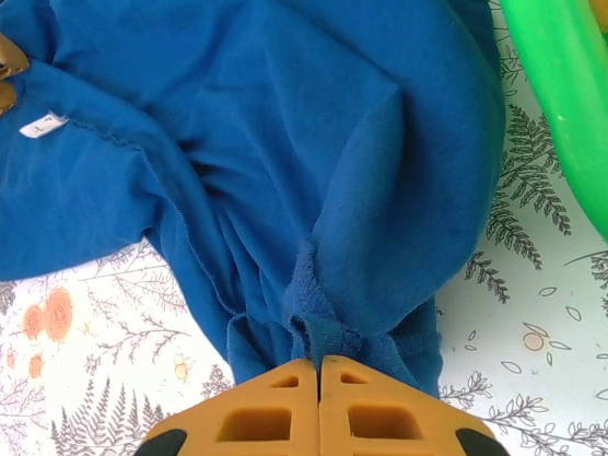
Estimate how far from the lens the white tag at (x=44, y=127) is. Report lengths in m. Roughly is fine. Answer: The depth is 0.35 metres.
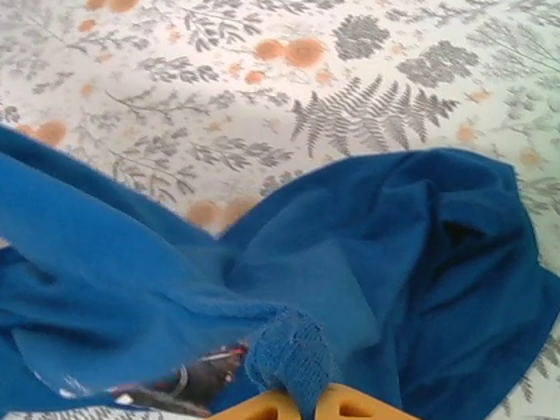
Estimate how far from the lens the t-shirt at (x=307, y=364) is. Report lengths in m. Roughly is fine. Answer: The depth is 0.09 metres.
